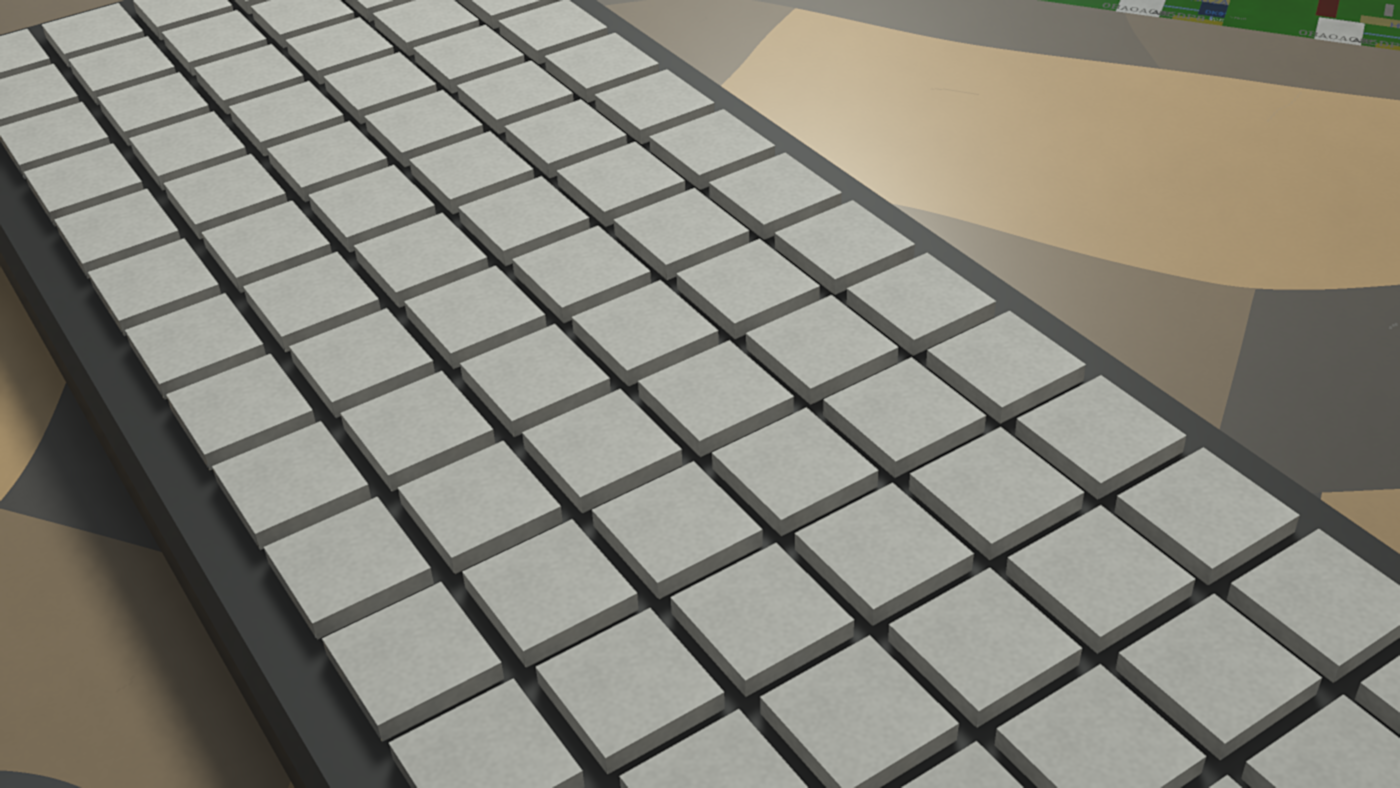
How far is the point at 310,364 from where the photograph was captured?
0.751ft

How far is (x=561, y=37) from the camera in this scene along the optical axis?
0.306 meters

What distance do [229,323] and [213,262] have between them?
2.3 cm

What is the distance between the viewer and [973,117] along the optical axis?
31.0 centimetres

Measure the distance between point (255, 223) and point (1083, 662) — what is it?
15.3 cm

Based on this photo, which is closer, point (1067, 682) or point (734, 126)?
point (1067, 682)

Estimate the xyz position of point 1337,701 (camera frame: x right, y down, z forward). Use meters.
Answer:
(0.072, 0.035, 0.175)

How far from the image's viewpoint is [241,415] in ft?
0.723

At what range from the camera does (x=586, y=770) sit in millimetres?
175

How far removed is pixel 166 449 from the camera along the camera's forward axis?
220 millimetres

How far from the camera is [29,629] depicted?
0.700ft

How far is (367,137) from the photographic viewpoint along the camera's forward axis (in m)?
0.285

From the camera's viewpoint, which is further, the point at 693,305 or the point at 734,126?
the point at 734,126

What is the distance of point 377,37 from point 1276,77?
0.600ft

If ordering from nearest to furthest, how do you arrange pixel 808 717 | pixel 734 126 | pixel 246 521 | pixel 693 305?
1. pixel 808 717
2. pixel 246 521
3. pixel 693 305
4. pixel 734 126

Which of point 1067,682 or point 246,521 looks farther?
point 246,521

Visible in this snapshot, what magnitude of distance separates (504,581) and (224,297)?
8.0cm

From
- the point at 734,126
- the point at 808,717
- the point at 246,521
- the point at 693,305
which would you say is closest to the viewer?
the point at 808,717

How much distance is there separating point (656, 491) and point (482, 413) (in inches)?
1.30

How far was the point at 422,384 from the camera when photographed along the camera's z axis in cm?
22.4

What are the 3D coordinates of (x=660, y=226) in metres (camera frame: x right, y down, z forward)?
(-0.006, -0.027, 0.254)

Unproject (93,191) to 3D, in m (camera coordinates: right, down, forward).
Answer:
(-0.105, -0.035, 0.268)

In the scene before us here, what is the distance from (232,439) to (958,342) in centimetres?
10.5
